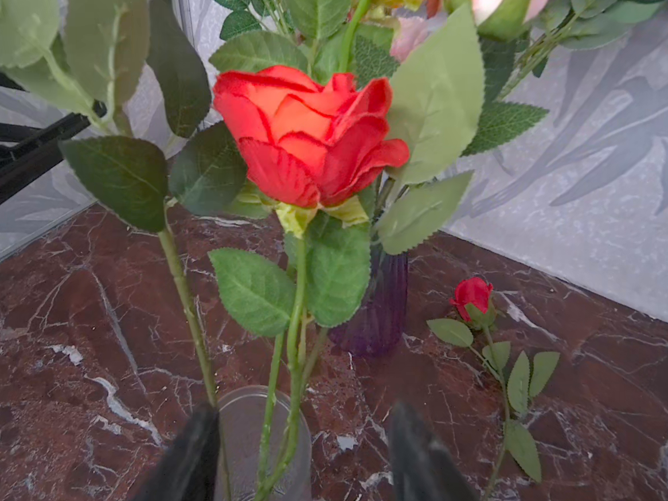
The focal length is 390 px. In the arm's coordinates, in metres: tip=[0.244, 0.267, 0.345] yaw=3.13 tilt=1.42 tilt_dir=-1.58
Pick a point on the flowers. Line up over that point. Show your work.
Flowers: at (309, 137)
Spot straight below the gripper: below the image
Gap right in the image ≈ 0.005 m
Gap up in the image ≈ 0.076 m
Image right, in the arm's axes = (cos(yaw), sin(yaw)) = (cos(3.13), sin(3.13)) = (-1.000, 0.012)
Image up, in the arm's axes = (-sin(yaw), cos(yaw)) = (-0.012, -1.000)
Move = gap right × image right + gap up × image up = 0.005 × (-1.000, 0.012) + 0.076 × (-0.012, -1.000) = (-0.006, -0.076) m
Target = tip + move = (0.244, 0.267) + (-0.006, -0.076) = (0.238, 0.191) m
Length of the move = √((-0.006)² + (-0.076)²) = 0.076 m
Lined up before the move (within 0.02 m)? 0.076 ≥ 0.02, so no
